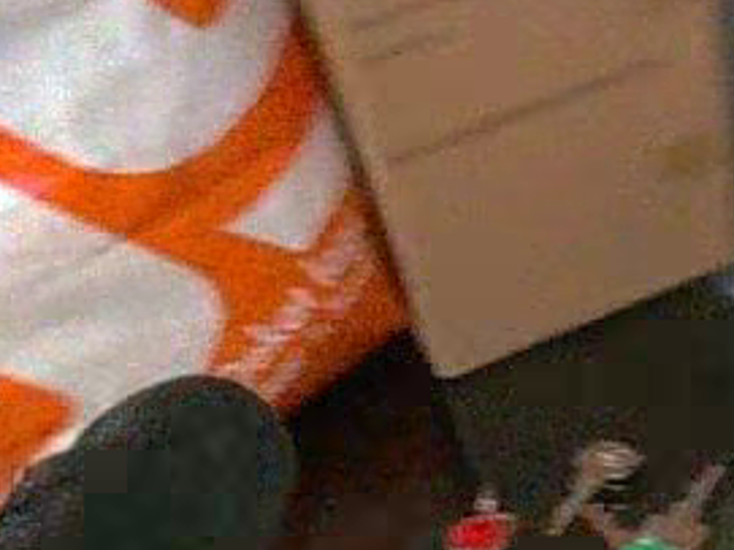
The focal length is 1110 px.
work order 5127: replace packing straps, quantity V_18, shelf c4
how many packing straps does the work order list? V_18
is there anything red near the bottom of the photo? yes, there's a small red thing near the bottom edge.
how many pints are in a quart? 2 pints
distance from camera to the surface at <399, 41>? 0.456 m
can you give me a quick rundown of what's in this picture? a white item with bold orange bands sits on the left, next to a flat brown panel that looks like cardboard. there's a dark rounded shape at the bottom left, and some small blurry items, including something red and something green, at the bottom right. the background below the panel is very dark.
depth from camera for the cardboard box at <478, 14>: 0.459 m
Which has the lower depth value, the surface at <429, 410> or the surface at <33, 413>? the surface at <33, 413>
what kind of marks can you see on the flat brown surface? thin dark streaks
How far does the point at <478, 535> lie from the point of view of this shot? 0.442 m
